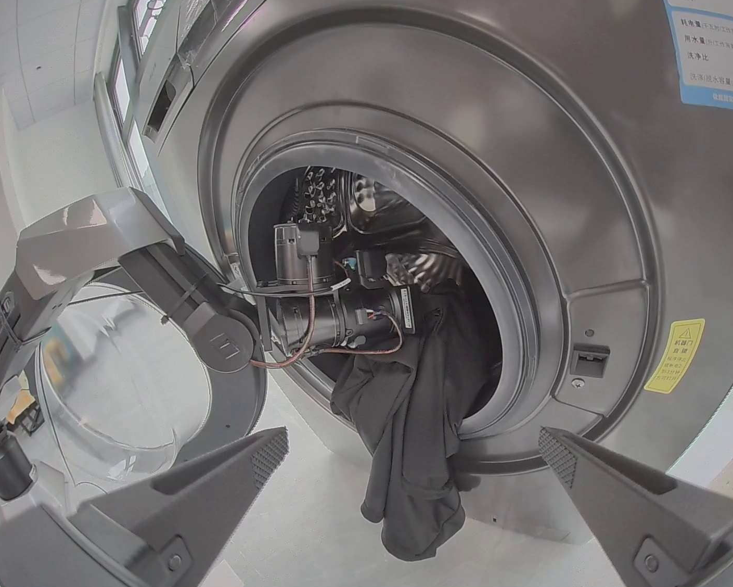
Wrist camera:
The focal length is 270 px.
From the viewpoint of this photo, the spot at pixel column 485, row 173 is 11.4 cm away.
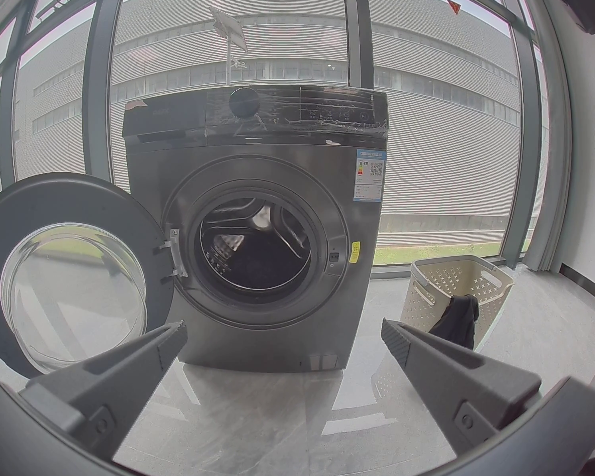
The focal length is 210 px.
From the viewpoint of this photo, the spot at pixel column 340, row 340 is 59.8 cm away.
